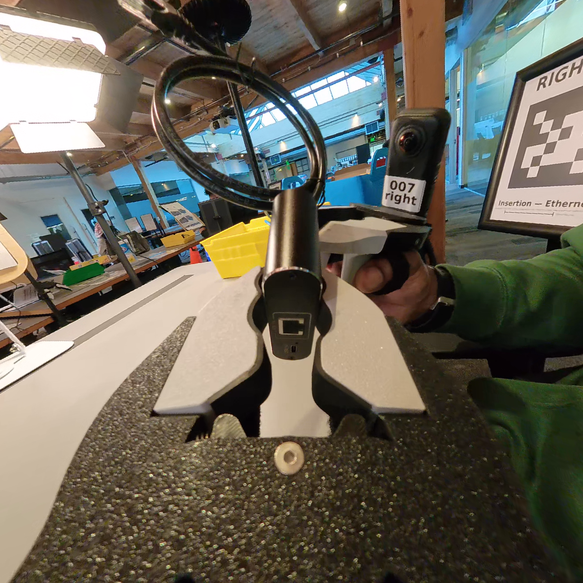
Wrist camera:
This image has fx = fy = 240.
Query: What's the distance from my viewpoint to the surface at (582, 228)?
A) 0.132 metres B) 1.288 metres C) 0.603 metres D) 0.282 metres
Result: D
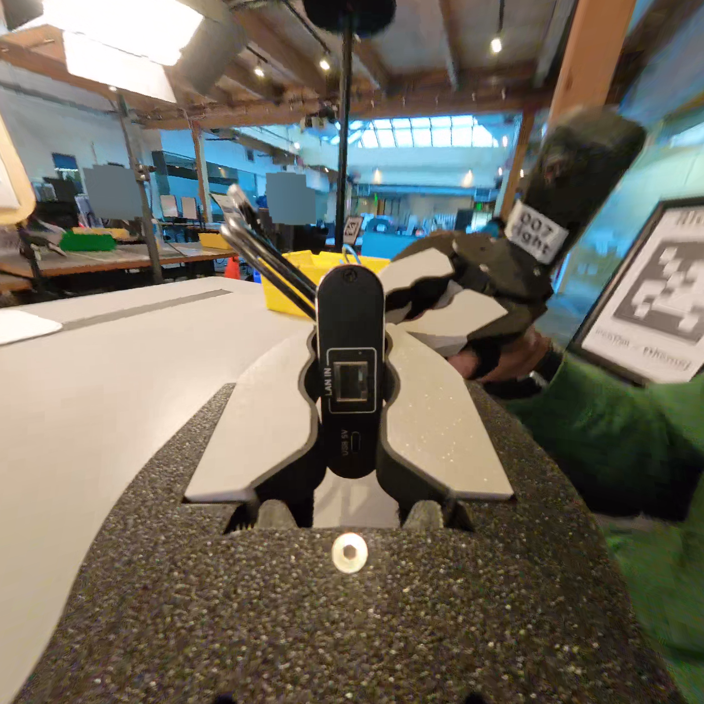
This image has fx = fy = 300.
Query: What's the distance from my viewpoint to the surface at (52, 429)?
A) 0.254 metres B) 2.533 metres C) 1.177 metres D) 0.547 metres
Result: A
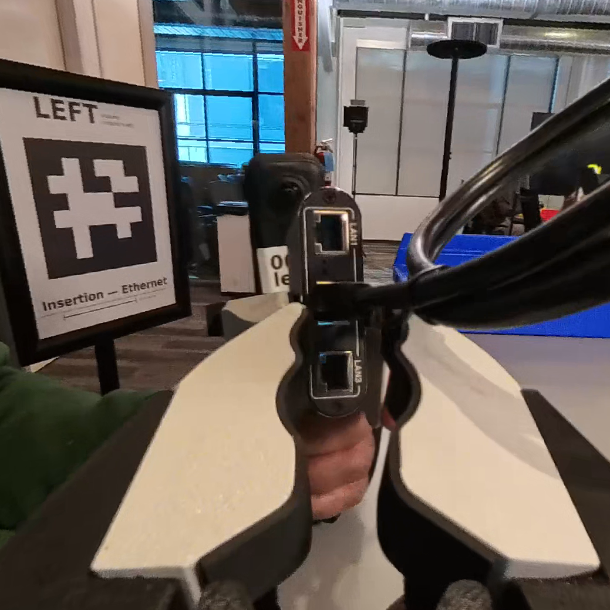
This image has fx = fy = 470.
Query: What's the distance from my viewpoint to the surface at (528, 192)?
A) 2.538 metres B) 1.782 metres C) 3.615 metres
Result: C
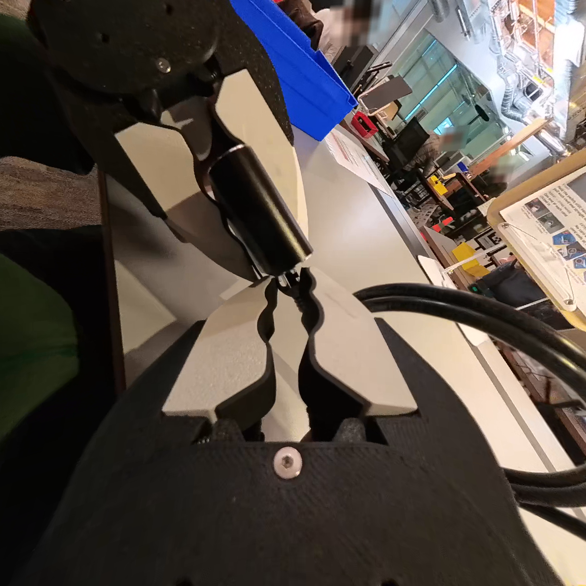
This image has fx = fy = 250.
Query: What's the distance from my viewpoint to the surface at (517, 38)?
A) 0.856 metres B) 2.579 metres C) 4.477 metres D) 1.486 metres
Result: C
